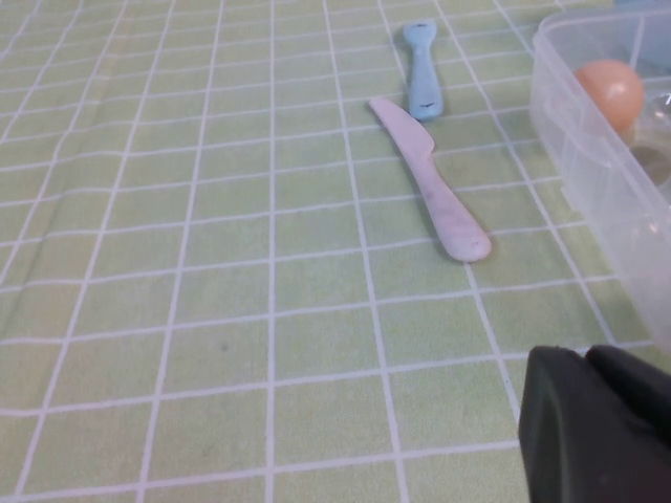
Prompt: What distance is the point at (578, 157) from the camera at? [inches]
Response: The camera is 13.4 inches from the point at (578, 157).

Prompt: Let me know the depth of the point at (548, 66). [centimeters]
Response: The depth is 36.1 centimeters.

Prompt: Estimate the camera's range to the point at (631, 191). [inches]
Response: Close to 11.0 inches.

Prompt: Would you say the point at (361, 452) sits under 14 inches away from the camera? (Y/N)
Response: Y

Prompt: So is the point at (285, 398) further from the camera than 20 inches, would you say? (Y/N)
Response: N

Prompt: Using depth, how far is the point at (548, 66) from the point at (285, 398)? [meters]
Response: About 0.235 meters.

